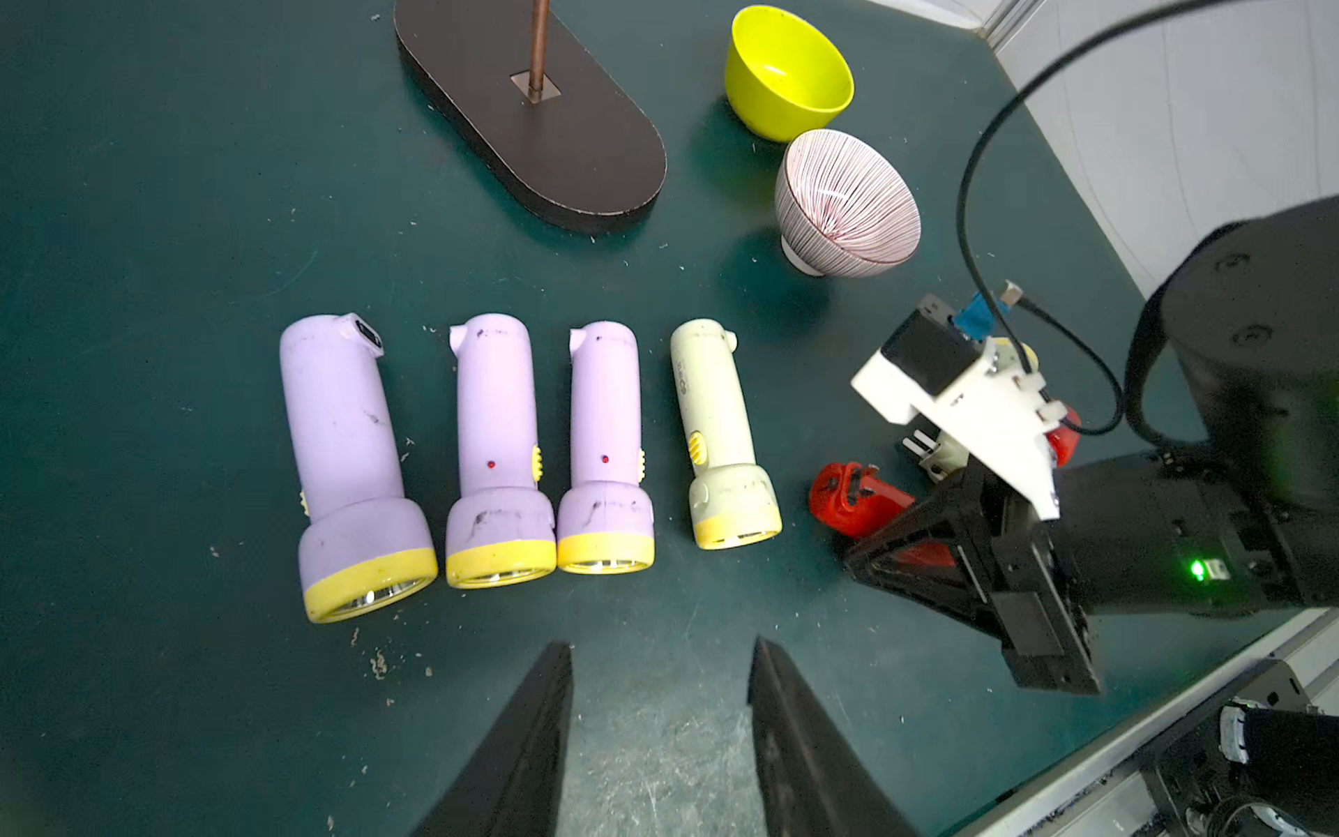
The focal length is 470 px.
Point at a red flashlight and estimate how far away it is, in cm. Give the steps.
Pixel: (852, 499)
Opposite edges: (833, 530), (877, 473)
Apparent span = √((877 − 833)² + (530 − 473)²) = 72 px
Actual span ≈ 3.9 cm
Depth = focal length × actual span / apparent span = 470 × 3.9 / 72 = 25.5 cm
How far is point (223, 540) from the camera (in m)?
0.193
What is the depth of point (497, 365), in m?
0.222
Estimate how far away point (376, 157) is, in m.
0.280
